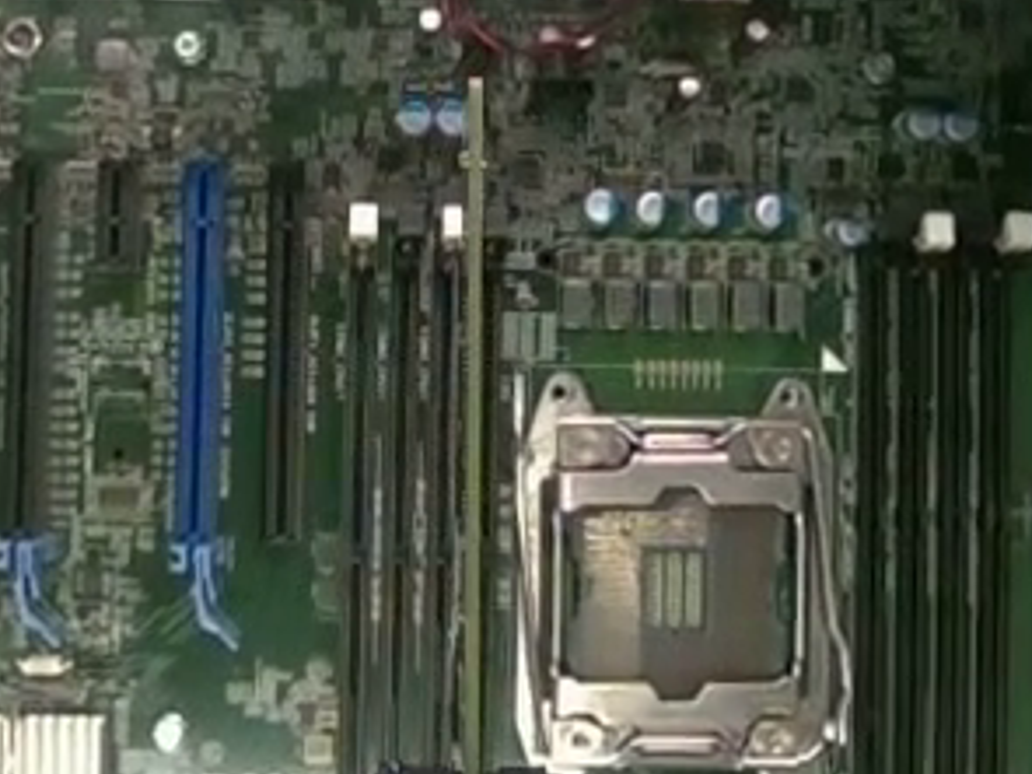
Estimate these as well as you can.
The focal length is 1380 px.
In the real world, how wide is the CPU socket at (673, 607) (inches)? Round it. Number only.

3

